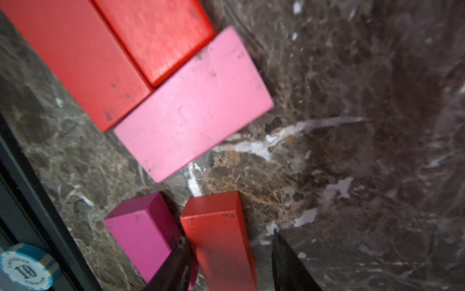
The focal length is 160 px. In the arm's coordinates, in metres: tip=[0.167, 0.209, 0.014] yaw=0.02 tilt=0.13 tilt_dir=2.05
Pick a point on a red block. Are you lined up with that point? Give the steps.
Red block: pixel (218, 246)
Where the gripper would land: (231, 242)
Gap right in the image: about -0.006 m
Gap up in the image: about 0.005 m (as if seen from straight overhead; perspective puts the point's pixel below the landing spot)
Image right, in the arm's axes = (cos(yaw), sin(yaw)) = (cos(0.02), sin(0.02)) = (1.000, 0.020)
Image up, in the arm's axes = (-sin(yaw), cos(yaw)) = (-0.020, 1.000)
Move = gap right * image right + gap up * image up = -0.006 * (1.000, 0.020) + 0.005 * (-0.020, 1.000) = (-0.006, 0.005) m
Target = tip + move = (0.167, 0.209) + (-0.006, 0.005) = (0.161, 0.214) m
Length of the move = sqrt((-0.006)^2 + 0.005^2) = 0.008 m
Lined up (within 0.02 m)? 0.008 < 0.02, so yes
